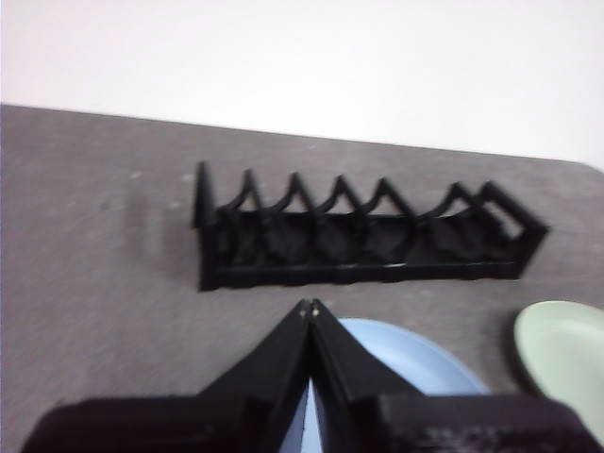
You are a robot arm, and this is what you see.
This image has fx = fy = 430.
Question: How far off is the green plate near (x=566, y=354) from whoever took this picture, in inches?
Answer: Looks like 17.3 inches.

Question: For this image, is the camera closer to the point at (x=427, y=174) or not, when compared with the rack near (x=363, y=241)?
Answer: No

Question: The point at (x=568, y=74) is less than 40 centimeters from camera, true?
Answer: No

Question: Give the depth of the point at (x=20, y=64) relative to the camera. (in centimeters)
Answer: Looks like 61.7 centimeters.

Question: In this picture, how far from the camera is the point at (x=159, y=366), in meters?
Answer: Maybe 0.329 meters.

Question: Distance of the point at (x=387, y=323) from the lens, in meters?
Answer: I'd say 0.423 meters.

